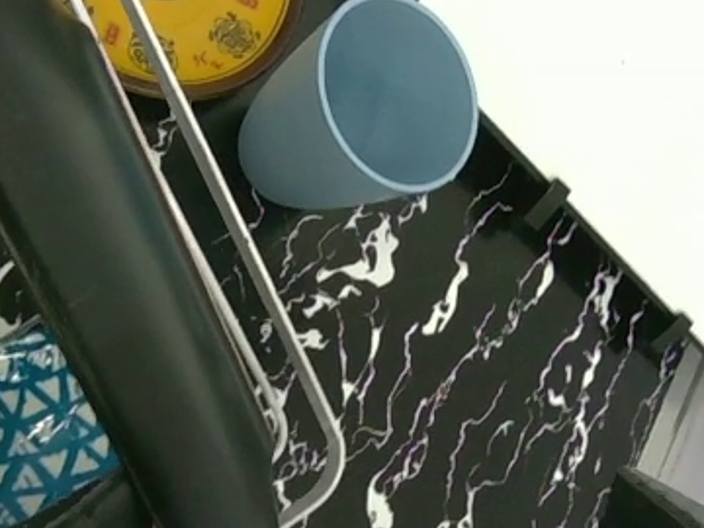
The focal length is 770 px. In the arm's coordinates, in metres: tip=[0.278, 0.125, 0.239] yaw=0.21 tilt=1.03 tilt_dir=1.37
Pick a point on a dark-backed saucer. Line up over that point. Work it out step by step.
Dark-backed saucer: at (85, 257)
Where the gripper would land: (98, 444)
Offset right in the picture ≈ -0.058 m
Offset up in the picture ≈ 0.036 m
Picture right, in the arm's axes = (cos(yaw), sin(yaw)) = (cos(0.21), sin(0.21)) = (0.978, 0.208)
Picture up, in the arm's axes = (-sin(yaw), cos(yaw)) = (-0.208, 0.978)
Move = offset right * picture right + offset up * picture up = -0.058 * (0.978, 0.208) + 0.036 * (-0.208, 0.978) = (-0.064, 0.023) m
Target = tip + move = (0.278, 0.125) + (-0.064, 0.023) = (0.214, 0.148) m
Length of the move = sqrt((-0.064)^2 + 0.023^2) = 0.068 m
Lined up to begin with (within 0.02 m)? 0.068 >= 0.02, so no
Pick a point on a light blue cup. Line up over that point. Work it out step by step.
Light blue cup: at (351, 100)
Where the gripper would land: (98, 444)
Offset right in the picture ≈ 0.101 m
Offset up in the picture ≈ 0.159 m
Picture right, in the arm's axes = (cos(yaw), sin(yaw)) = (cos(0.21), sin(0.21)) = (0.978, 0.208)
Picture up, in the arm's axes = (-sin(yaw), cos(yaw)) = (-0.208, 0.978)
Move = offset right * picture right + offset up * picture up = 0.101 * (0.978, 0.208) + 0.159 * (-0.208, 0.978) = (0.066, 0.177) m
Target = tip + move = (0.278, 0.125) + (0.066, 0.177) = (0.344, 0.302) m
Length of the move = sqrt(0.066^2 + 0.177^2) = 0.189 m
Lined up to begin with (within 0.02 m)? 0.189 >= 0.02, so no
